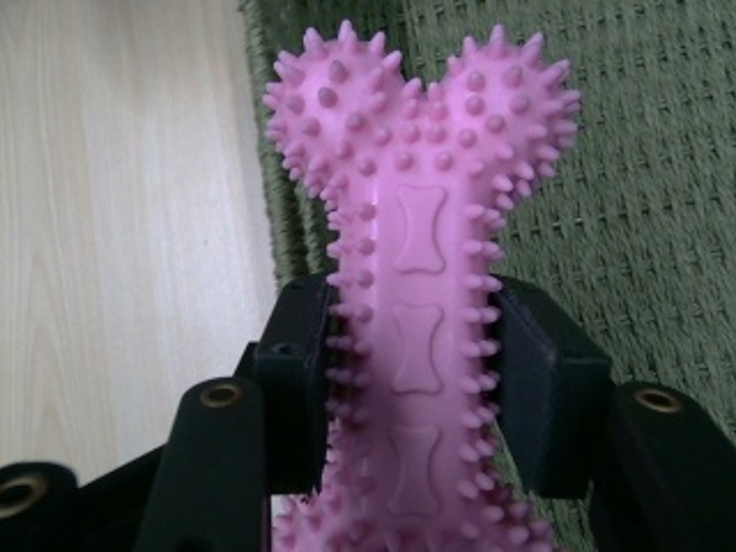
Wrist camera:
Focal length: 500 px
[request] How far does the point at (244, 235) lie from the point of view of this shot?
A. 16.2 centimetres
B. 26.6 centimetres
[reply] B
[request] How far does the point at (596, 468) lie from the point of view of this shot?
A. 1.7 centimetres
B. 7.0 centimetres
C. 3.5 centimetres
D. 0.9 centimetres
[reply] B
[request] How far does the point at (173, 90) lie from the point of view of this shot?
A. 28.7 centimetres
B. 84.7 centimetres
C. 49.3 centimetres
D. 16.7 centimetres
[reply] A
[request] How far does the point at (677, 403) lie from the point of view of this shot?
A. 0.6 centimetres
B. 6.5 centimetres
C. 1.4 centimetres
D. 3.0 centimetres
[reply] B
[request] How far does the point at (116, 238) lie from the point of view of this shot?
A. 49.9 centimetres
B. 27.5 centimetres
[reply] B
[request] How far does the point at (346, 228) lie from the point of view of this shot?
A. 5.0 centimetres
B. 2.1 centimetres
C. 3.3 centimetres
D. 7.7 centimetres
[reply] D
